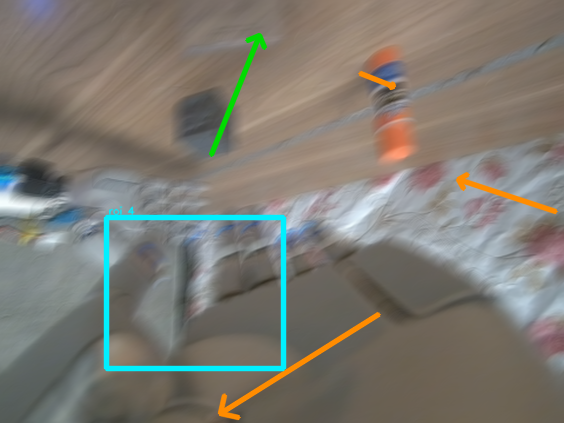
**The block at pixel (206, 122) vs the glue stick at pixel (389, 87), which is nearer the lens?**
the glue stick

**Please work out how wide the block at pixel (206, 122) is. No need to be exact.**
about 72 mm

